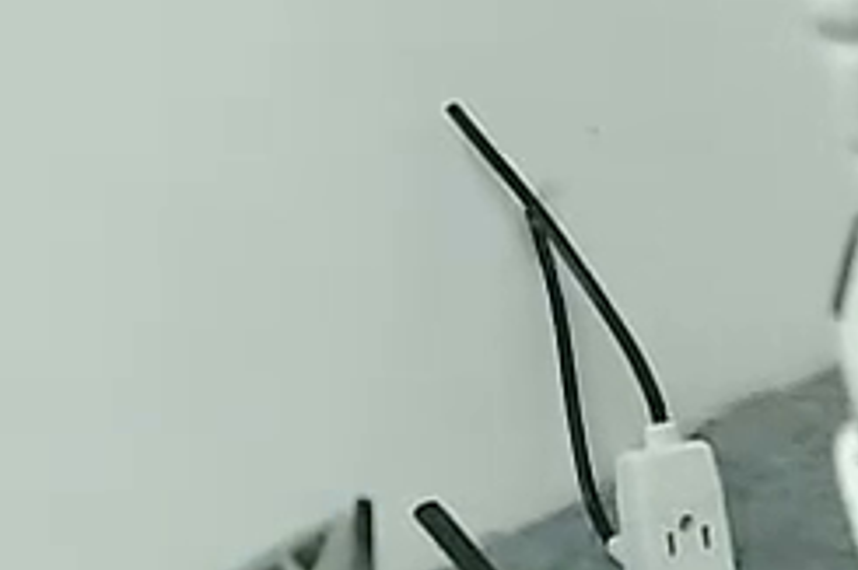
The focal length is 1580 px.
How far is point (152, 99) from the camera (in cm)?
49.6
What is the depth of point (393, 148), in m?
0.54
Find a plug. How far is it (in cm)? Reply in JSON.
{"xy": [674, 529], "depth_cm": 49.6}
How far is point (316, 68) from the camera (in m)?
0.52
